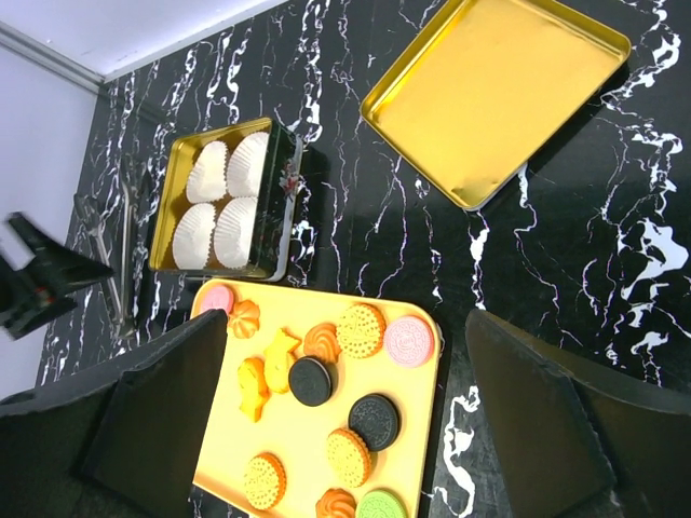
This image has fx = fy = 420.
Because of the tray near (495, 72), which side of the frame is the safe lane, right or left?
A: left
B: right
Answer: A
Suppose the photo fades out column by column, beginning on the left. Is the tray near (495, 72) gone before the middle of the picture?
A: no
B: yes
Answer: A
